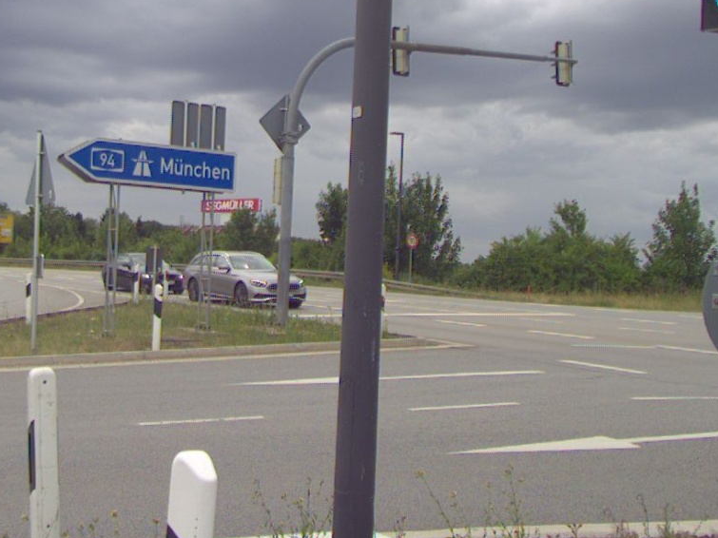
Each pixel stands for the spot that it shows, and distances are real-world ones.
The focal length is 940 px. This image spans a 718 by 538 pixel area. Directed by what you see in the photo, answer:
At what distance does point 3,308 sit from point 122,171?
227 inches

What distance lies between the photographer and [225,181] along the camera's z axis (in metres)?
18.0

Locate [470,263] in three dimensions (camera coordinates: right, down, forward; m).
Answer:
(5.11, -0.25, 46.65)

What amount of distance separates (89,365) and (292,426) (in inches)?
178

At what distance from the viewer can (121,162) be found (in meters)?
16.7

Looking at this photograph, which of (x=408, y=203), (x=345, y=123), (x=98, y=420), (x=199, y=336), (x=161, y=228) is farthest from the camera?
(x=161, y=228)

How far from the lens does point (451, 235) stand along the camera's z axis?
165 ft

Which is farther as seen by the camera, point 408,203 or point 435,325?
point 408,203

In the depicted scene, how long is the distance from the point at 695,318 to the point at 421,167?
45311 mm

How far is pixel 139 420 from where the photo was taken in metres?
8.17

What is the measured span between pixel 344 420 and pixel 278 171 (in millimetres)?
10554

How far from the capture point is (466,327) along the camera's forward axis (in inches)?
755

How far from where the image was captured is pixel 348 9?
132 inches

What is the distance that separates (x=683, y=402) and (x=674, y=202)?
3627 cm

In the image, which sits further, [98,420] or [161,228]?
[161,228]

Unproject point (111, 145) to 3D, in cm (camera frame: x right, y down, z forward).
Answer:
(-450, -216, 1659)

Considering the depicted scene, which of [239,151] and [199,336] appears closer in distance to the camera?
[199,336]

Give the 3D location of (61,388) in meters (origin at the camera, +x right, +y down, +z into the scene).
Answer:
(-3.23, 1.26, 9.84)

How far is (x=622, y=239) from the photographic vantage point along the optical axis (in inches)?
1803

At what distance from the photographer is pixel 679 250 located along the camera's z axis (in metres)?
45.4

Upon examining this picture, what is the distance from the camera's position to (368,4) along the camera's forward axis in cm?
337

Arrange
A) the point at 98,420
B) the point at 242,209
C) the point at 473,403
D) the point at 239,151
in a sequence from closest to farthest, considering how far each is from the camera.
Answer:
the point at 98,420 → the point at 473,403 → the point at 239,151 → the point at 242,209

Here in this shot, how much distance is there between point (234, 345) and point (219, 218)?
52.5 m
